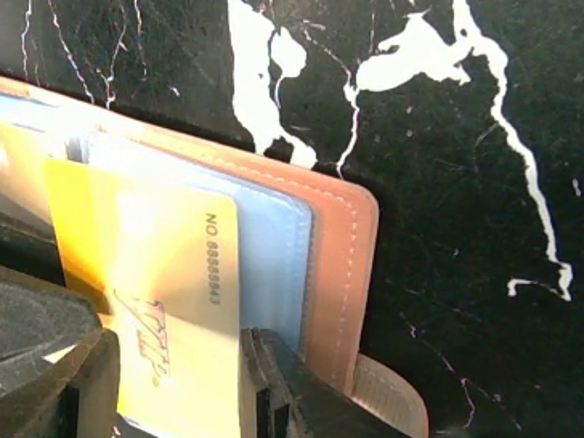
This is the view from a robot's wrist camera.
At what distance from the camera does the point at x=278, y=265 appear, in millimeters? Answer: approx. 134mm
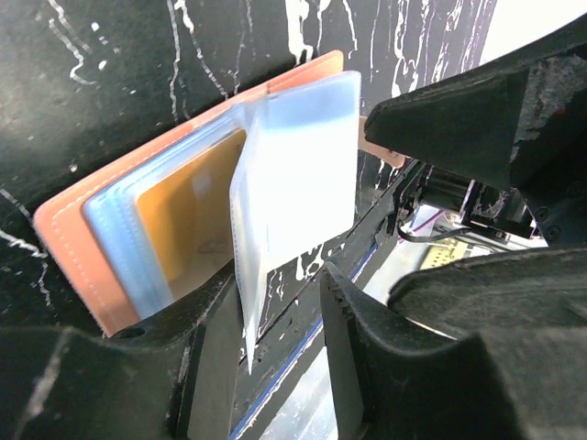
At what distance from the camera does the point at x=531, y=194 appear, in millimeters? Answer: approx. 150mm
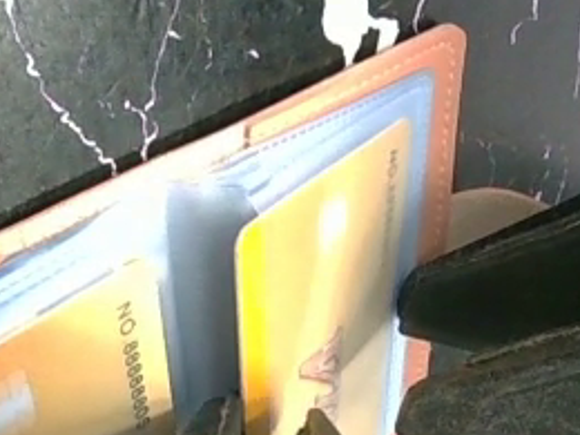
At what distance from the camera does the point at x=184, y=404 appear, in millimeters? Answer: approx. 140mm
